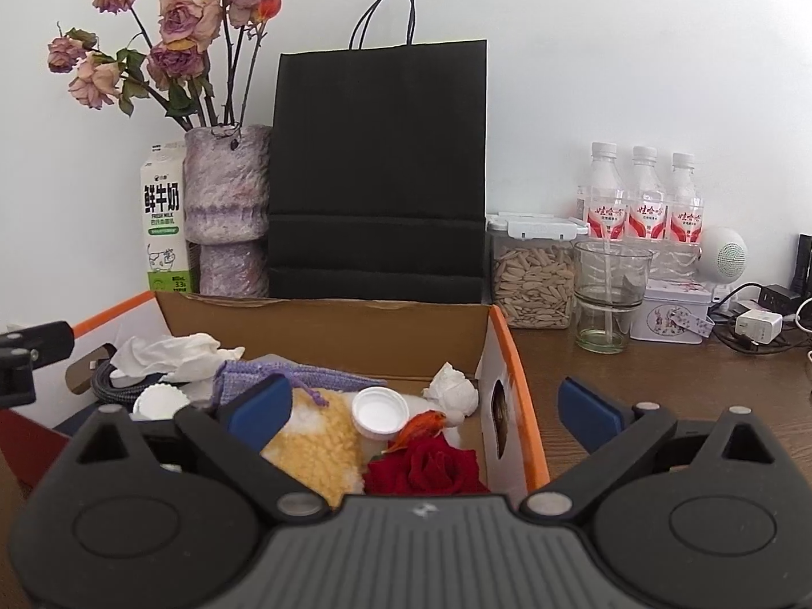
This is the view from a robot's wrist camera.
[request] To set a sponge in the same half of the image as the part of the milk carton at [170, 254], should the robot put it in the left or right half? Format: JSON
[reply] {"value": "left"}
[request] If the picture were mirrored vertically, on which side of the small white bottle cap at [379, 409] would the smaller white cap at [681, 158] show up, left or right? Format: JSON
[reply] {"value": "right"}
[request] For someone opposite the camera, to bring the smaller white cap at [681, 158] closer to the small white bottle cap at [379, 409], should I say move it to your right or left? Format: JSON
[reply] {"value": "right"}
